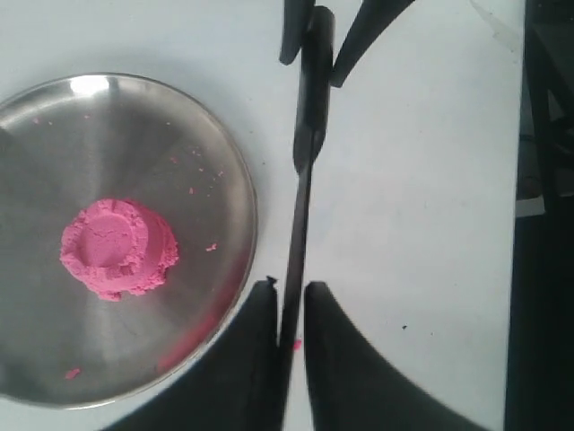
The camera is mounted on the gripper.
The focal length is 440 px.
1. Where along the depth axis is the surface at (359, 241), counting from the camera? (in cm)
35.8 cm
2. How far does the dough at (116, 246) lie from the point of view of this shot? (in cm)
32.2 cm
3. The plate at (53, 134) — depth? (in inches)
15.1 in
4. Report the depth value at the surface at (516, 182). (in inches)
14.8 in
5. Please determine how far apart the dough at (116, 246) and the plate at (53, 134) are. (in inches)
5.2 in
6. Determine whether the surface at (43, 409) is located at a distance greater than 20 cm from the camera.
yes
